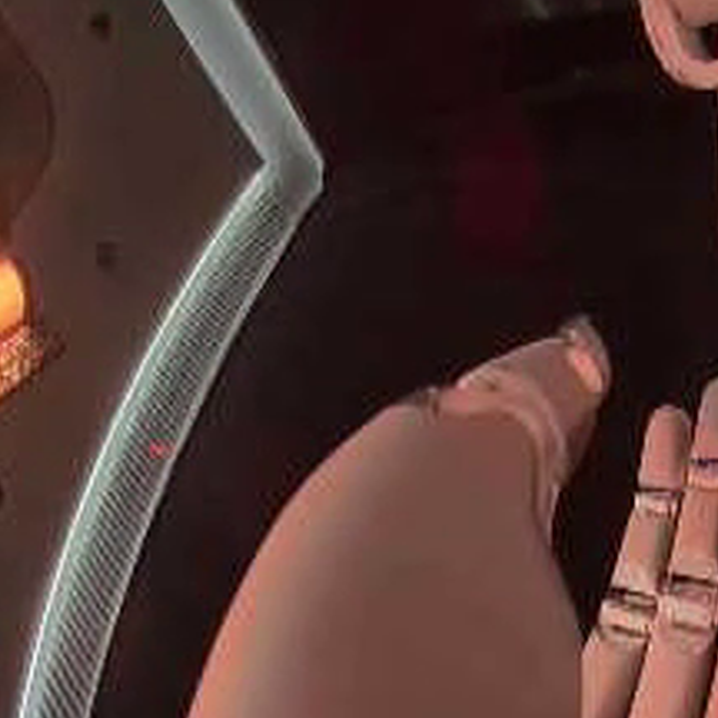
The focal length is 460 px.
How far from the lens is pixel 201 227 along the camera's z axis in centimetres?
145.7

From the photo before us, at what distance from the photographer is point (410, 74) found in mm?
1425

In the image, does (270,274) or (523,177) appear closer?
(523,177)

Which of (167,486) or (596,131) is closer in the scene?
(596,131)

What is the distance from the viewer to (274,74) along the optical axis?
151.3cm

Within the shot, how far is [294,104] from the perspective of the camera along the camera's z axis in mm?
1598

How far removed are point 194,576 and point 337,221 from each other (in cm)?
92.2

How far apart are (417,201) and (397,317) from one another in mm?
355

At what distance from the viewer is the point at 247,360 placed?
137.5 centimetres

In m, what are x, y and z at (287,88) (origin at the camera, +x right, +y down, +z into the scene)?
(-0.296, -0.769, 1.587)

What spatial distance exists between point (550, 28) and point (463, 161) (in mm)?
400

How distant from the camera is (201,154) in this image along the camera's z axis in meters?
1.451

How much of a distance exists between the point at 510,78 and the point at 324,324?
2.577 feet

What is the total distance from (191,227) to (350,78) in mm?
650

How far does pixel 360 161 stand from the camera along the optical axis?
1.629 m

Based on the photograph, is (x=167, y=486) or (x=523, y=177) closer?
(x=523, y=177)

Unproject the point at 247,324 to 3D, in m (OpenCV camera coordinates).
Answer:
(-0.362, -0.097, 1.498)

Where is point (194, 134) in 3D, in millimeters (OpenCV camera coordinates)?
(-555, -579, 1435)

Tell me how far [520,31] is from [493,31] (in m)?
0.082

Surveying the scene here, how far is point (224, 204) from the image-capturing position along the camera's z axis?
4.921 ft

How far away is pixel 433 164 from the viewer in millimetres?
1290
